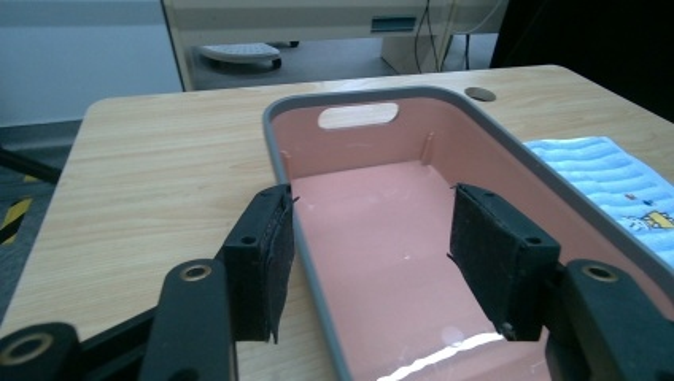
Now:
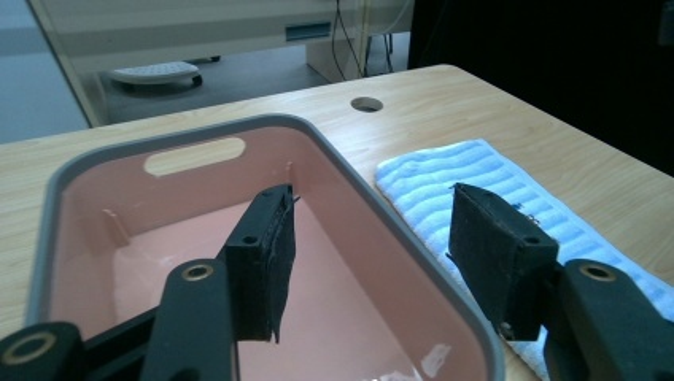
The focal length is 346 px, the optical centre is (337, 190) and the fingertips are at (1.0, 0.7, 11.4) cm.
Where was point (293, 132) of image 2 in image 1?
[444, 104]
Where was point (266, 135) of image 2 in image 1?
[417, 105]
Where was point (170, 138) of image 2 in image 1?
[346, 96]
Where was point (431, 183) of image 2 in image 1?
[559, 170]
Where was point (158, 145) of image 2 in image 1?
[334, 100]
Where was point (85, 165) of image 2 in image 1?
[282, 108]
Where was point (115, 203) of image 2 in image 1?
[291, 147]
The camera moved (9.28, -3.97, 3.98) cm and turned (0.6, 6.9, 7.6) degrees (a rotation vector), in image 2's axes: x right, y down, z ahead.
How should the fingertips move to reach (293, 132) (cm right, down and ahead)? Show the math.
Match in image 1: (444, 104)
Lens distortion: small
Without the rotation = (444, 104) rotated by (-0.6, -6.9, -7.6) degrees = (388, 100)
Disparity in x = 388 - 293 = 95 px
Pixels from centre = 388 - 337 = 51 px
Depth = (focal length · move right - pixels from centre · move ahead) / disparity = (346 · 9.28 - 51 · 3.98) / 95 = (3210.88 - 202.98) / 95 = 3007.9 / 95 = 31.7 cm
Right of the camera = (x - centre x) · depth / focal length = (293 - 337) · 31.7 / 346 = -4.0 cm
Down from the camera = (y - centre y) · depth / focal length = (132 - 190) · 31.7 / 346 = -5.3 cm
Offset = (right, down, depth) - fingertips = (-4.0, -5.3, 31.7) - (1.0, 0.7, 11.4) = (-5.0, -6.0, 20.3) cm
Between the fingers? no
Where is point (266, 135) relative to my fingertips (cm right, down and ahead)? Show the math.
Match in image 1: (417, 105)
Lens distortion: small
Without the rotation = (417, 105) rotated by (-0.6, -6.9, -7.6) degrees = (363, 103)
Disparity in x = 363 - 266 = 97 px
Pixels from centre = 363 - 337 = 26 px
Depth = (focal length · move right - pixels from centre · move ahead) / disparity = (346 · 9.28 - 26 · 3.98) / 97 = (3210.88 - 103.48) / 97 = 3107.4 / 97 = 32.0 cm
Right of the camera = (x - centre x) · depth / focal length = (266 - 337) · 32.0 / 346 = -6.6 cm
Down from the camera = (y - centre y) · depth / focal length = (135 - 190) · 32.0 / 346 = -5.1 cm
Offset = (right, down, depth) - fingertips = (-6.6, -5.1, 32.0) - (1.0, 0.7, 11.4) = (-7.6, -5.8, 20.6) cm
Between the fingers? no
